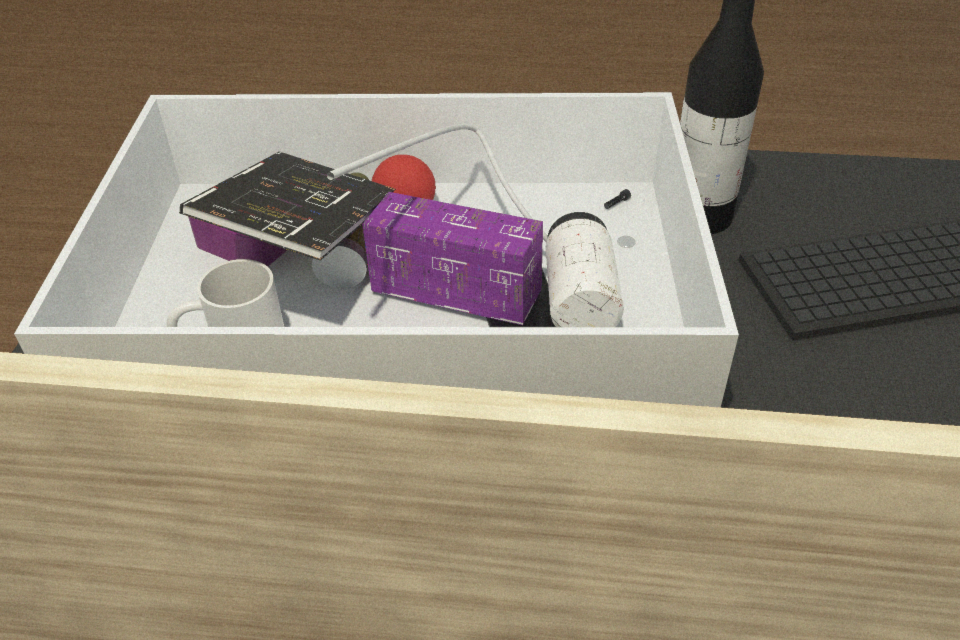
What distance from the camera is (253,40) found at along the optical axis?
10.401 feet

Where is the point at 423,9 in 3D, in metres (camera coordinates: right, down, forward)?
(-0.208, -1.145, 3.336)

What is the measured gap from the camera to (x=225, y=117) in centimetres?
105.6

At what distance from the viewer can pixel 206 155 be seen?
109.1 centimetres

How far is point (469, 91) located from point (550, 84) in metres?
0.263

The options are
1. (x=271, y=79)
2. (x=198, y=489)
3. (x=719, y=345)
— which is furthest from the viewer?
(x=271, y=79)

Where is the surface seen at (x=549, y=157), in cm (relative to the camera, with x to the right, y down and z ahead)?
(8.3, -19.5, 108.5)

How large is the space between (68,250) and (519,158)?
20.18 inches

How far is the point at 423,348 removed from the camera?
0.757 metres

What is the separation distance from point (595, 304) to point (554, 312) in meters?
0.039

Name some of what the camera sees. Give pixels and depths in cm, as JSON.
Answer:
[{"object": "book", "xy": [289, 204], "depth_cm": 87.5}]

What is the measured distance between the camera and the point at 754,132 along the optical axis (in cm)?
267.6

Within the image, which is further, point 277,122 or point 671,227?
point 277,122

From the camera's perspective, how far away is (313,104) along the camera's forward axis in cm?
104.2

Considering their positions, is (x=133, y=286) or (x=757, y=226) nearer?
(x=133, y=286)

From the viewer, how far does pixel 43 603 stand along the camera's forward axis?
647 mm

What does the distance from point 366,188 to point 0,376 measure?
1.733 ft

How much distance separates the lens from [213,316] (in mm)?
827
